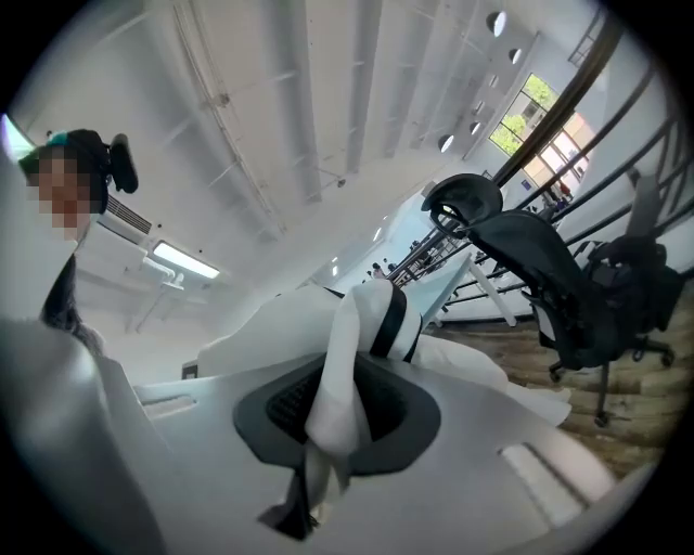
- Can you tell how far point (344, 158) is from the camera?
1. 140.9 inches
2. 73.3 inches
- 1. 140.9 inches
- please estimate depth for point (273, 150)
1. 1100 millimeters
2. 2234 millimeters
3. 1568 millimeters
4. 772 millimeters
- 2. 2234 millimeters
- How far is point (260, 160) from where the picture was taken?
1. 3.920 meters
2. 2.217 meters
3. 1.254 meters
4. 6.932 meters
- 2. 2.217 meters
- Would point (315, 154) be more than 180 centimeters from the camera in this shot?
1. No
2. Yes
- 2. Yes
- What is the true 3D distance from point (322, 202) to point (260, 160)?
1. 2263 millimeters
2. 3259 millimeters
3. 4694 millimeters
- 1. 2263 millimeters
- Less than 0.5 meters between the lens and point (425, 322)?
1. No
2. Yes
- 1. No
